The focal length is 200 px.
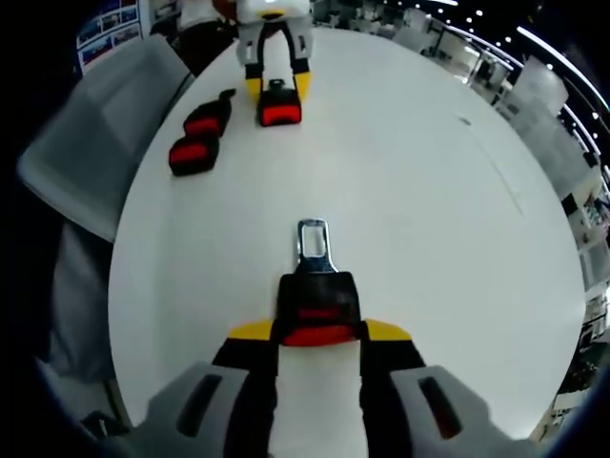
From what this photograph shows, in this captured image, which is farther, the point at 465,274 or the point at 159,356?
the point at 465,274

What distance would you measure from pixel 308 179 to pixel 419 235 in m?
0.117

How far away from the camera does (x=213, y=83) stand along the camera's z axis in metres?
0.296

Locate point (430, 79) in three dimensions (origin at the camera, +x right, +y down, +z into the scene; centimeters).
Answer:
(41.5, -53.9, 45.4)

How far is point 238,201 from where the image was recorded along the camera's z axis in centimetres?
17.0

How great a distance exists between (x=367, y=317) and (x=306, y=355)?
5.2 cm

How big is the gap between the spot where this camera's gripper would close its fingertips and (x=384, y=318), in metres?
0.052

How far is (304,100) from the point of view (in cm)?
25.8

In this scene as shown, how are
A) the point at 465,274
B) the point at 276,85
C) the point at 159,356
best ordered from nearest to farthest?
the point at 159,356 → the point at 465,274 → the point at 276,85

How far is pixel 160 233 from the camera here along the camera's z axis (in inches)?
5.92

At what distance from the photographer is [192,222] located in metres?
0.158

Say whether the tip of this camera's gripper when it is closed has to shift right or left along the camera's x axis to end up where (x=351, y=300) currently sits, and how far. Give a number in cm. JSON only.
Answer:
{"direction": "right", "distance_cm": 2.1}

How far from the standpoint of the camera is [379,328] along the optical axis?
0.300 ft

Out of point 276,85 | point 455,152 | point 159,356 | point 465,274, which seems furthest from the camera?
point 276,85

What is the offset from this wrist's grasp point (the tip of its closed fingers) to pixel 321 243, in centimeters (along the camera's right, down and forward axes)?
(0.4, -5.4, 3.3)

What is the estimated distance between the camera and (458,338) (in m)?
0.127

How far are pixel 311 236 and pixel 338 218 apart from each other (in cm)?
2.9

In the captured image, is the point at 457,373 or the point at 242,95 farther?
the point at 242,95

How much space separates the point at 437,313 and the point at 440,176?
0.167 m

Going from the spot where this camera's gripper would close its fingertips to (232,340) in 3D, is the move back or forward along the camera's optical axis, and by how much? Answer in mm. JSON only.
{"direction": "back", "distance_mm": 46}

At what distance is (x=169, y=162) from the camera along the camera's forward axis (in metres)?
0.160

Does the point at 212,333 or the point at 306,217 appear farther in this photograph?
the point at 306,217

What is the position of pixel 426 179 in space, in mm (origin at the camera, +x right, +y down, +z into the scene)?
(134, -63, 202)

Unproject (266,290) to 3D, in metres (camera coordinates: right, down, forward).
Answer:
(-0.033, 0.041, 0.139)

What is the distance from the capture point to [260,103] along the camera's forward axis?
0.205 meters

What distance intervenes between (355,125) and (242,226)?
0.194m

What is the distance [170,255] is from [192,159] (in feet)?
0.308
